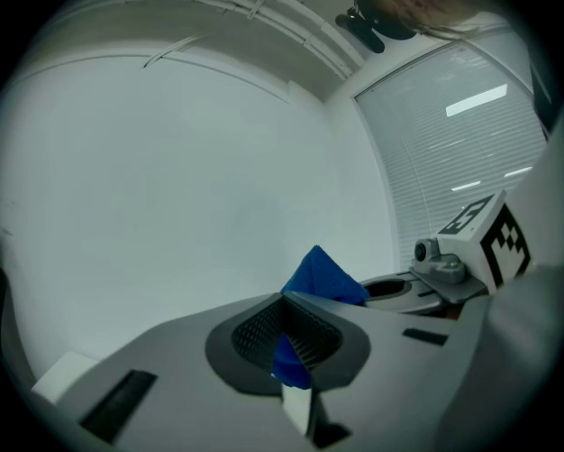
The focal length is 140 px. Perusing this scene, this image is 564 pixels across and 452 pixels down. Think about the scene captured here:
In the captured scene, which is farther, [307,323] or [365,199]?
[365,199]

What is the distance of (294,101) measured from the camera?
805mm

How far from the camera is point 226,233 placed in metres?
0.419

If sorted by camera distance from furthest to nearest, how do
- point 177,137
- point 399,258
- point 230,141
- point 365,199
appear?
point 365,199, point 399,258, point 230,141, point 177,137

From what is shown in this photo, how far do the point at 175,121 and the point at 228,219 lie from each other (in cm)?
44.6

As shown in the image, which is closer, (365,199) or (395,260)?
(395,260)

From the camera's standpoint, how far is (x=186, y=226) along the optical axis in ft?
1.168

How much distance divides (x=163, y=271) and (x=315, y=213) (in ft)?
2.127

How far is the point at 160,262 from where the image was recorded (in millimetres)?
299

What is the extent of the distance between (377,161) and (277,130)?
24.53 inches

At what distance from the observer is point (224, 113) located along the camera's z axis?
1.580 feet

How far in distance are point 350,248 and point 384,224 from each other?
24.0cm

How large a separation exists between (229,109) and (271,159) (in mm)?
325

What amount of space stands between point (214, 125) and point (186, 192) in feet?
1.045

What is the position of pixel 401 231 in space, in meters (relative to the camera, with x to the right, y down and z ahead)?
(0.610, 0.029, 0.563)

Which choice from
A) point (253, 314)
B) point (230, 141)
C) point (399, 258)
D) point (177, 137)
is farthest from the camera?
point (399, 258)

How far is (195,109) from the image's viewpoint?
40.7 cm

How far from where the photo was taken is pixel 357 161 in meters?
0.796

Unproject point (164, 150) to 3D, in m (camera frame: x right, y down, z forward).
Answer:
(-0.395, -0.253, 0.336)

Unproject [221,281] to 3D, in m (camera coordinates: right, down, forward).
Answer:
(-0.186, 0.172, 0.381)

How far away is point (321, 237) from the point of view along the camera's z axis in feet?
2.158

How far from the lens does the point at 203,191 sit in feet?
1.304

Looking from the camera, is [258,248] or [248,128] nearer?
[258,248]
